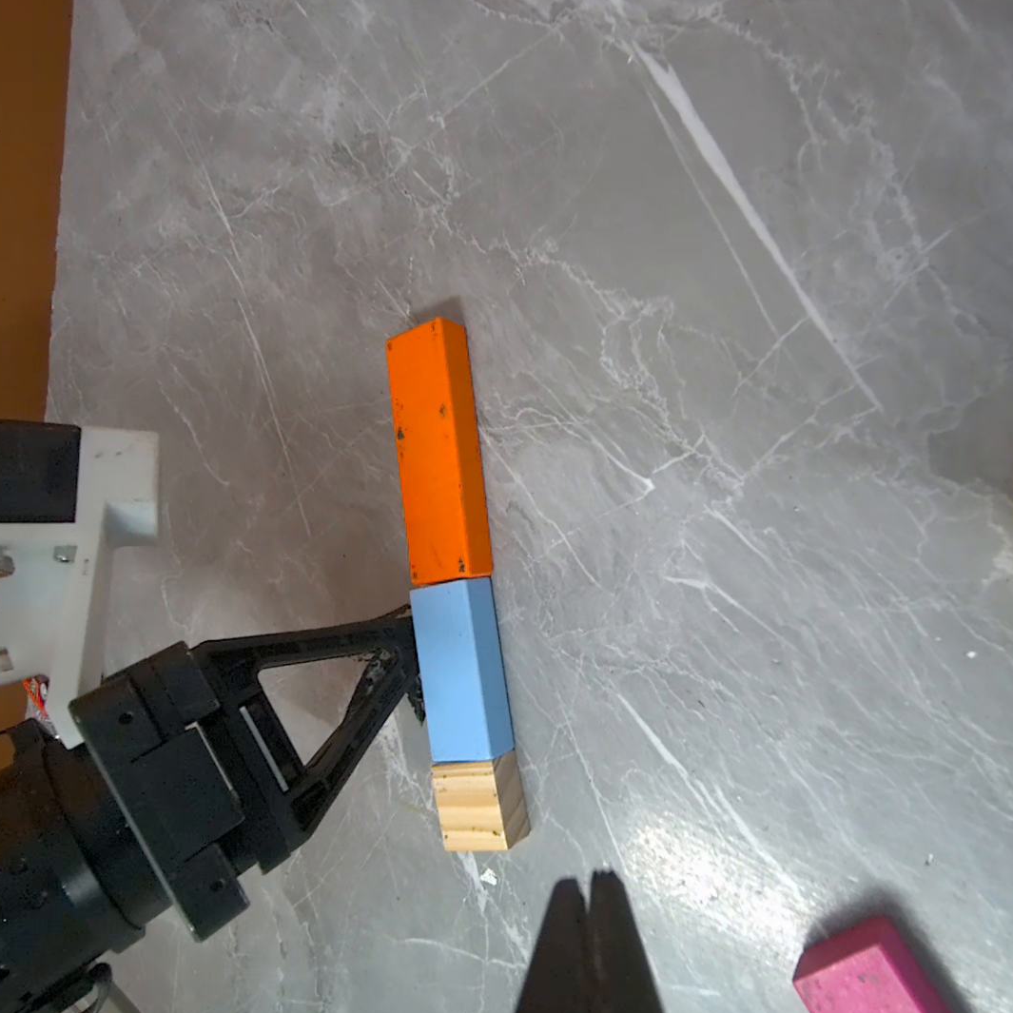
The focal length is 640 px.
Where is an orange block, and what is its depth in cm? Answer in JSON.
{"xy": [441, 454], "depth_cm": 23.1}
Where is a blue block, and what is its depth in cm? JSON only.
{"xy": [465, 672], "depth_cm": 22.8}
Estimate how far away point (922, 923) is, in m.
0.172
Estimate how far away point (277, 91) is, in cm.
29.3
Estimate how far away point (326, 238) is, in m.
0.280
